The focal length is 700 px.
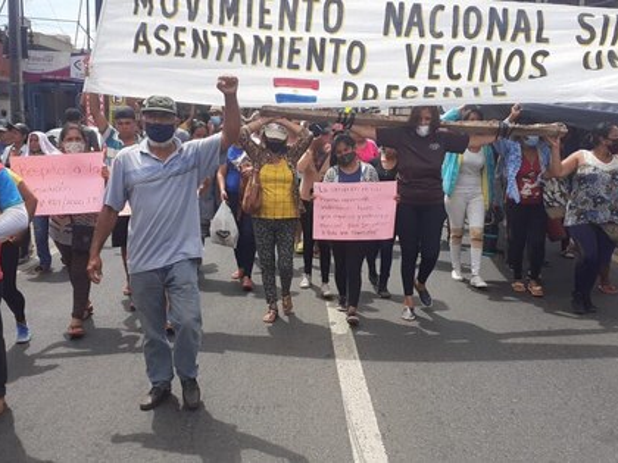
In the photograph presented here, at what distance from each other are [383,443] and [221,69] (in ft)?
9.46

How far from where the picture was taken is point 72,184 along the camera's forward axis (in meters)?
5.42

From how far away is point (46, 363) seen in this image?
15.7 ft

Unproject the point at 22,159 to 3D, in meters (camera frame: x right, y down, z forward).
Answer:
(-2.22, -0.56, 5.41)

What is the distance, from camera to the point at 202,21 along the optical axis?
200 inches

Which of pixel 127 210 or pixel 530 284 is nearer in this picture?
pixel 127 210

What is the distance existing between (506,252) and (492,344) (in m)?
2.85

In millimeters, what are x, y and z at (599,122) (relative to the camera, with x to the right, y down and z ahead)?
(2711, -1016, 6631)

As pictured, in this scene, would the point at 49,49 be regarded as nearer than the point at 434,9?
No

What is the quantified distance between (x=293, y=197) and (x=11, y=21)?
12553 millimetres

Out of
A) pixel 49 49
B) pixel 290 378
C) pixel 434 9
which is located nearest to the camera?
pixel 290 378

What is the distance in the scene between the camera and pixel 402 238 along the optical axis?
5.96 m

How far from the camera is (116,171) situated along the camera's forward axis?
13.2 feet

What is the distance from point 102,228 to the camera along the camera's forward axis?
410 cm

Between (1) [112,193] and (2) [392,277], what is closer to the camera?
(1) [112,193]

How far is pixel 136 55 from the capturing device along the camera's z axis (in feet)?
16.4

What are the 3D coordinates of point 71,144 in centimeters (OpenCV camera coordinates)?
(-195, -71, 573)

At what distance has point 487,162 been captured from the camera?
23.5 feet

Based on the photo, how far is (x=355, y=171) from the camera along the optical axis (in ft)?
19.5

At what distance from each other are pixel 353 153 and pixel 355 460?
10.0 feet

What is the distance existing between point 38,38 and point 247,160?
89.6 ft

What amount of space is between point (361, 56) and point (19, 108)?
12.9 meters

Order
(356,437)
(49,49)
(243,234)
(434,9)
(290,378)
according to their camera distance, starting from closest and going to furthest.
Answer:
(356,437) < (290,378) < (434,9) < (243,234) < (49,49)
